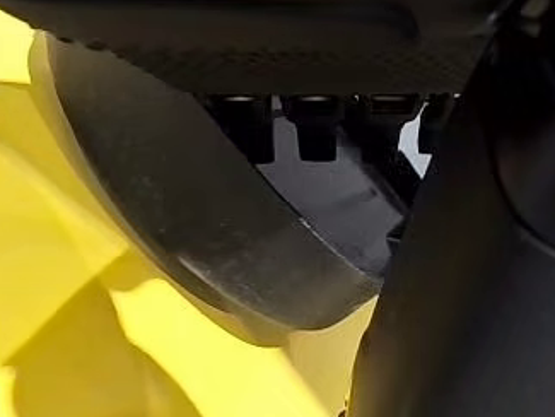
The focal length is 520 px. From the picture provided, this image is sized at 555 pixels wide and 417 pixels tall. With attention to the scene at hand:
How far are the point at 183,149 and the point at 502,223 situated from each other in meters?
0.095

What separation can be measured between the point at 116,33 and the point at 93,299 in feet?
0.300

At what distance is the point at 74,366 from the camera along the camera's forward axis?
128 millimetres

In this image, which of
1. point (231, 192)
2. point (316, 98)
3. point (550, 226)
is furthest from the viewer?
point (231, 192)

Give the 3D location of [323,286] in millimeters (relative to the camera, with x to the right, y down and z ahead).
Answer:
(12, 20, 135)

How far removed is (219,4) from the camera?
0.057 meters

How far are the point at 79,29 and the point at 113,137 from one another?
80mm

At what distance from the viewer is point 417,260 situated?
6.6 cm

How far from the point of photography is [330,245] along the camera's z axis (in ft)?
0.431

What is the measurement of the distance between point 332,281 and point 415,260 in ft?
0.225

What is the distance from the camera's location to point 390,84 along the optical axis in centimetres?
8.1

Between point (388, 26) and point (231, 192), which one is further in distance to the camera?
point (231, 192)

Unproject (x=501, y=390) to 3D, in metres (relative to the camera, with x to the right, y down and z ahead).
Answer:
(0.027, 0.022, 0.059)

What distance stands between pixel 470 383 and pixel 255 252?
0.265 ft

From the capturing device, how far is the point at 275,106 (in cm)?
12.8

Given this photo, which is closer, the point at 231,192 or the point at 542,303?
the point at 542,303

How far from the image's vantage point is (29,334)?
0.126 meters

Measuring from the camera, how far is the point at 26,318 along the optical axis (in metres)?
0.127

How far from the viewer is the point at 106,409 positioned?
12.7 cm

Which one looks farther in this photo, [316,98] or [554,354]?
[316,98]

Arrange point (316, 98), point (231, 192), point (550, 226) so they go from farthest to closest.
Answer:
point (231, 192) → point (316, 98) → point (550, 226)

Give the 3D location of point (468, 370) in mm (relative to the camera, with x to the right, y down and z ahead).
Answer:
(23, 20, 60)

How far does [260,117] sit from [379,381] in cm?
7.4
